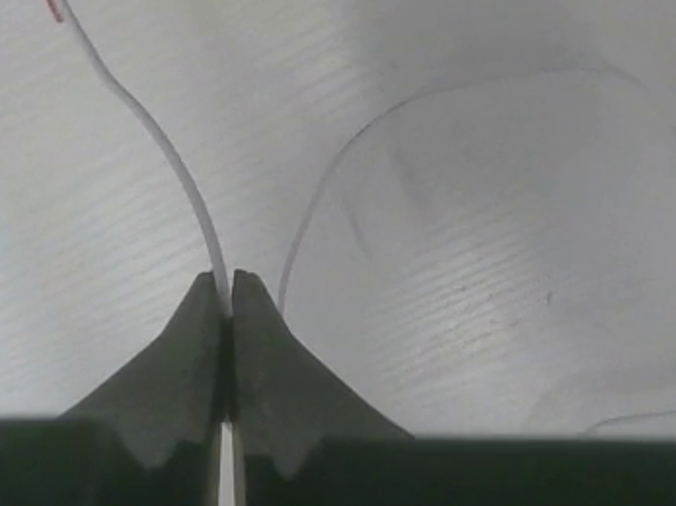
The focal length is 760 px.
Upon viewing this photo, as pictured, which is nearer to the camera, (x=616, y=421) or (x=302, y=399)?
(x=302, y=399)

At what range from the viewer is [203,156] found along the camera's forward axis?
0.810 feet

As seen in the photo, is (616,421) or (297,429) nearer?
(297,429)

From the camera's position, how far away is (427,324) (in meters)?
0.254

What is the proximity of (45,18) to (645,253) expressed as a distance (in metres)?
0.206

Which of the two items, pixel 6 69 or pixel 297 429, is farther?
pixel 6 69

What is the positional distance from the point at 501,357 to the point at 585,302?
31 mm

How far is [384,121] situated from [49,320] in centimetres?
13.6

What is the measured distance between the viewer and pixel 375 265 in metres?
0.251

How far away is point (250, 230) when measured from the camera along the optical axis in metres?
0.251

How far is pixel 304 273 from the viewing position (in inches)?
9.95

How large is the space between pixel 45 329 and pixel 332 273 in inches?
4.12

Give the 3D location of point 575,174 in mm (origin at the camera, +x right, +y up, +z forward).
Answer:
(71, 24, 242)

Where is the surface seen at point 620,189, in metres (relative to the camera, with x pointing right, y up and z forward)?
(0.084, 0.019, 0.243)

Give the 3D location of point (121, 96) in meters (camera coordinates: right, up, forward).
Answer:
(-0.072, 0.052, 0.244)

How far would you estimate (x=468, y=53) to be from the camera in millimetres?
237

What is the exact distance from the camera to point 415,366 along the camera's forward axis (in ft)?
0.843

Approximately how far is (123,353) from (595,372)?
156 mm

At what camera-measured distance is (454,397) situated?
0.847 feet

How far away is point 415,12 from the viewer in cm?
23.5

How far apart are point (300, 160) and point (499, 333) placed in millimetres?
84
